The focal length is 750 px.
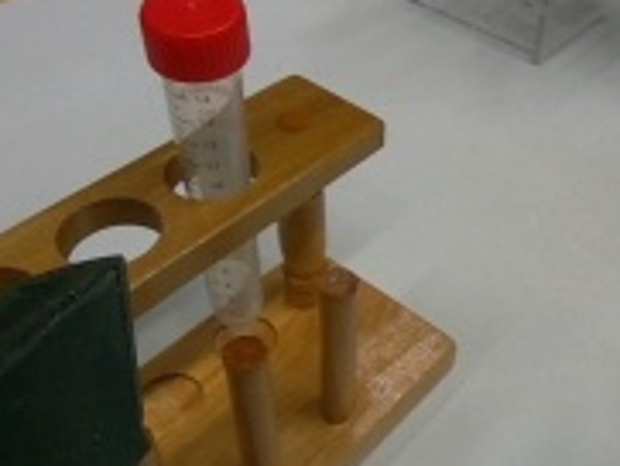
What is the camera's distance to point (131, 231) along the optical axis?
0.301 metres

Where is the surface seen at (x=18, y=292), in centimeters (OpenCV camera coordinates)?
(-3.0, 0.6, 8.4)

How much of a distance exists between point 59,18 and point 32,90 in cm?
6.7

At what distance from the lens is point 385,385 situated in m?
0.226

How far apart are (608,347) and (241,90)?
0.528ft

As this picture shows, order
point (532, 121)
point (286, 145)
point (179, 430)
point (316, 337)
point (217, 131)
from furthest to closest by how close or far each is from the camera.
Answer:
point (532, 121)
point (316, 337)
point (179, 430)
point (286, 145)
point (217, 131)

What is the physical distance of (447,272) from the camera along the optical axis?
0.914 ft

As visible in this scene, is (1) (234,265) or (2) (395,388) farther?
(2) (395,388)

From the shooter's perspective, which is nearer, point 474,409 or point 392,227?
point 474,409

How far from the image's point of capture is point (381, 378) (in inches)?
8.94

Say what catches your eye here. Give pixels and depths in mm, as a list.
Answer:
- wooden rack [296, 131]: 201 mm

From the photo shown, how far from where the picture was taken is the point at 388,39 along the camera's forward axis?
40.1cm

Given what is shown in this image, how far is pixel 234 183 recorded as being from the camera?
18.2 cm

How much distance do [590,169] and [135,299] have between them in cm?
22.7

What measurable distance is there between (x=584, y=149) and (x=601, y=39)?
0.107 meters

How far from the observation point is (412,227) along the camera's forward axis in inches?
11.68

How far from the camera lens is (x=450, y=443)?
0.741 feet

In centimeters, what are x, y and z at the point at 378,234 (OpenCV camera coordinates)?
(2.8, 0.1, 29.5)
